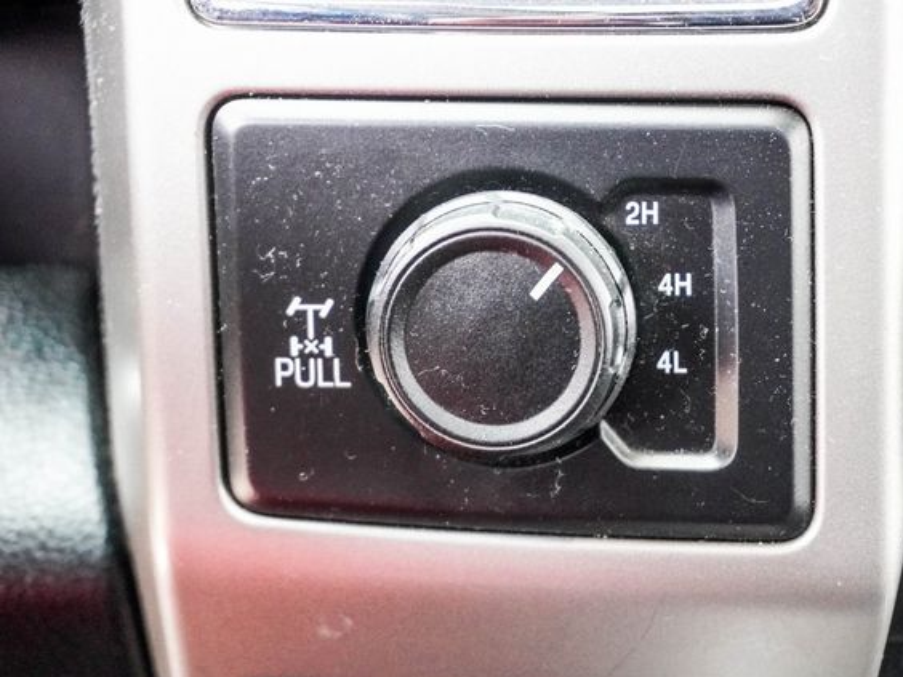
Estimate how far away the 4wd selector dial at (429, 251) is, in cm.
31.5
